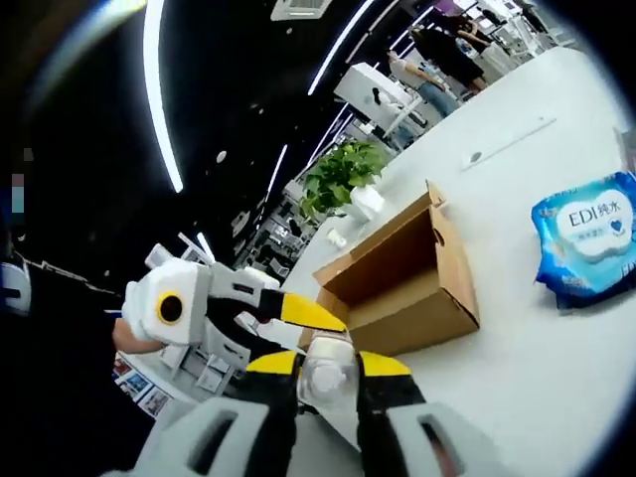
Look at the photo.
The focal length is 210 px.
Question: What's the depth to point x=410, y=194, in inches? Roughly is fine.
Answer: 23 in, roughly.

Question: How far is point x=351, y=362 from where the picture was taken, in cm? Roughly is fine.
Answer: Close to 10 cm.

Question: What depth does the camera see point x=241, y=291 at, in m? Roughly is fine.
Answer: Somewhere near 0.16 m.

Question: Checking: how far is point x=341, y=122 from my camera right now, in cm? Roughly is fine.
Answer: 506 cm from the camera.

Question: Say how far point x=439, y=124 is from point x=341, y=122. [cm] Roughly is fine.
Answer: About 533 cm, straight-line.

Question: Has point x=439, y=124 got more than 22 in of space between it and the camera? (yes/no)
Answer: Yes.

